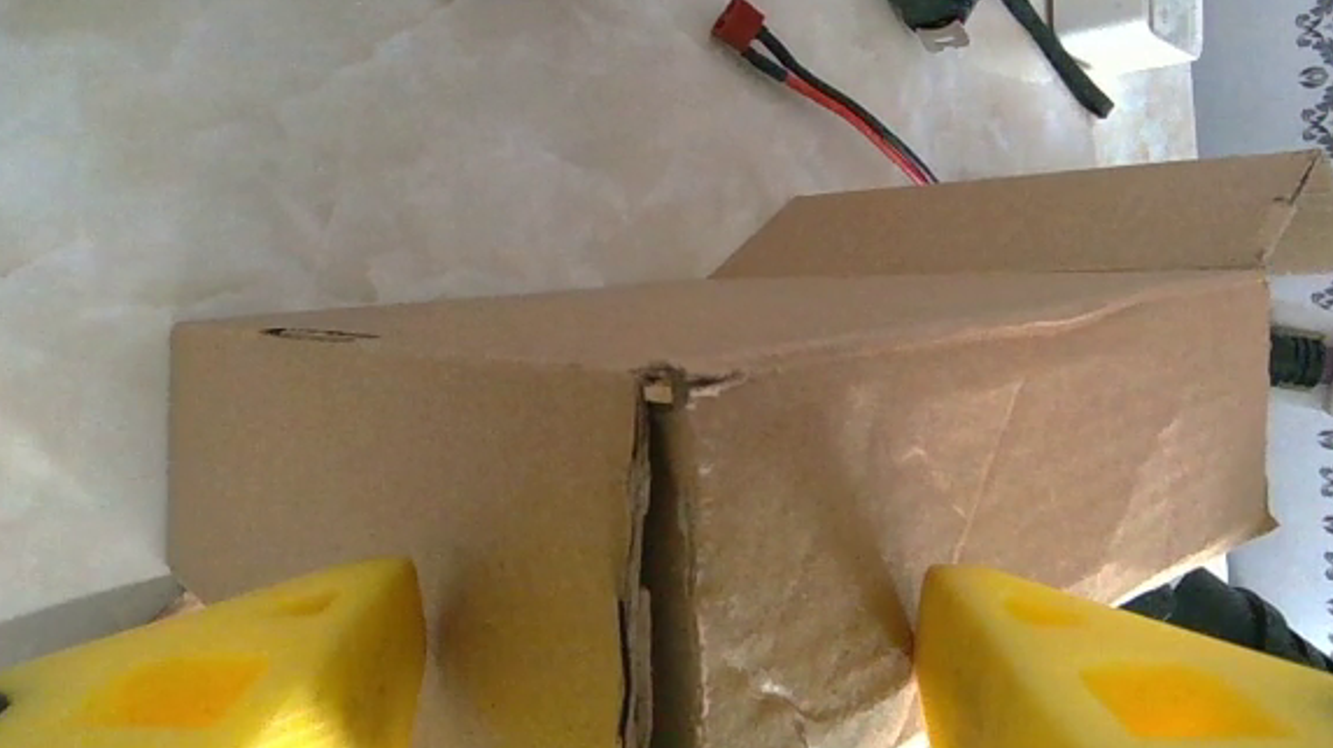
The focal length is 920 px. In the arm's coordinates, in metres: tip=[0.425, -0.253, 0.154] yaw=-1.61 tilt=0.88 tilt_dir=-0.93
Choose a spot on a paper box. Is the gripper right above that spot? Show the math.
Paper box: at (690, 488)
Spot straight below the gripper: (670, 607)
Gap right in the image ≈ -0.011 m, after correcting for the viewing angle (in raw pixels, the point is right of the landing spot)
Gap up in the image ≈ 0.016 m
Image right, in the arm's axes = (cos(yaw), sin(yaw)) = (cos(-1.61), sin(-1.61)) = (-0.039, -0.999)
Image up, in the arm's axes = (-sin(yaw), cos(yaw)) = (0.999, -0.039)
Move = gap right × image right + gap up × image up = -0.011 × (-0.039, -0.999) + 0.016 × (0.999, -0.039) = (0.016, 0.010) m
New position = tip + move = (0.425, -0.253) + (0.016, 0.010) = (0.441, -0.243) m
Distance to move = √(0.016² + 0.010²) = 0.019 m
Lined up (within 0.02 m)? 0.019 < 0.02, so yes
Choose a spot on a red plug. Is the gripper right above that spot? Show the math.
Red plug: at (737, 26)
Spot straight below the gripper: (670, 607)
Gap right in the image ≈ 0.140 m
Gap up in the image ≈ 0.121 m
Image right, in the arm's axes = (cos(yaw), sin(yaw)) = (cos(-1.61), sin(-1.61)) = (-0.039, -0.999)
Image up, in the arm's axes = (-sin(yaw), cos(yaw)) = (0.999, -0.039)
Move = gap right × image right + gap up × image up = 0.140 × (-0.039, -0.999) + 0.121 × (0.999, -0.039) = (0.115, -0.145) m
New position = tip + move = (0.425, -0.253) + (0.115, -0.145) = (0.540, -0.398) m
Distance to move = √(0.115² + (-0.145)²) = 0.185 m
Lined up (within 0.02 m)? 0.185 ≥ 0.02, so no
